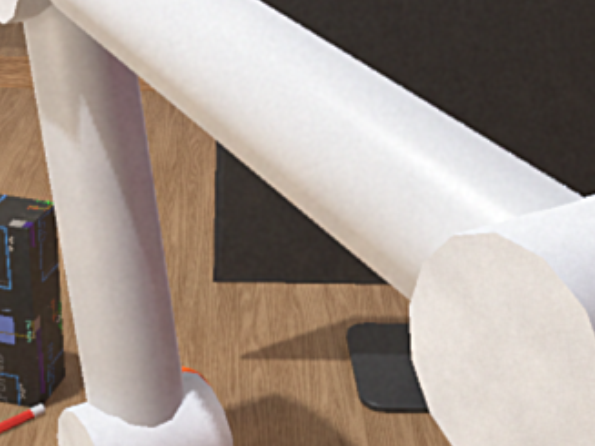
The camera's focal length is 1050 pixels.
(1) The spot at x=383, y=348 is how far from the camera?
Solution: Measured from the camera, the spot at x=383, y=348 is 119.7 cm away.
(2) Let me know the depth of the spot at x=514, y=403.
Solution: The camera sees the spot at x=514, y=403 at a depth of 37.8 cm.
(3) Report the depth difference of the spot at x=495, y=122 with respect to the spot at x=128, y=108.
Solution: How much farther the spot at x=495, y=122 is than the spot at x=128, y=108 from the camera: 28.4 cm.
